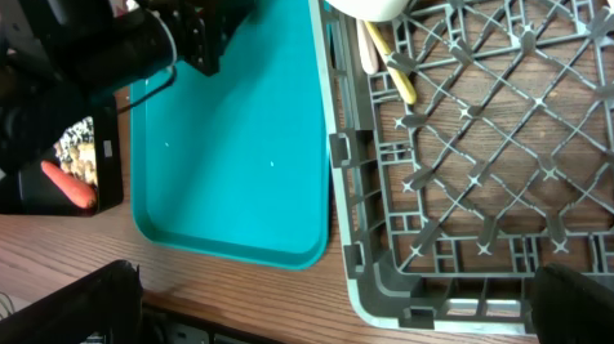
Relative to my gripper, is the square grey plastic lattice rack located at [486, 173] on the left or the right?
right
How far must the end effector move forward until its tips are level with the square grey plastic lattice rack located at [486, 173], in inches? Digits only.
10.6
